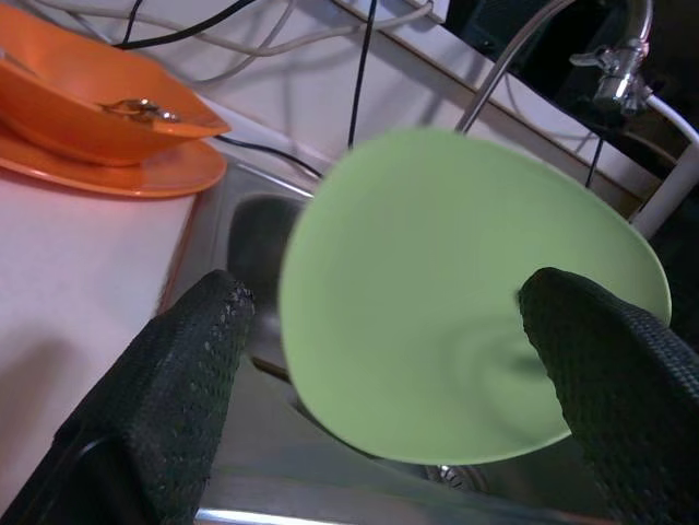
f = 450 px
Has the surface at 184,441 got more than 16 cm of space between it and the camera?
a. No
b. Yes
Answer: a.
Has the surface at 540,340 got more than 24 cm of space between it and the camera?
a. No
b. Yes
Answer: a.
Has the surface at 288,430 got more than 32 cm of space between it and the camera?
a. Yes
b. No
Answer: b.
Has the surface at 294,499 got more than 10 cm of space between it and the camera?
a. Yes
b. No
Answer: a.
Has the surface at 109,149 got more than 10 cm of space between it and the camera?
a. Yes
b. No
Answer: a.
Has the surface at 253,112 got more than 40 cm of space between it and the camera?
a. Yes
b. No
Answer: a.
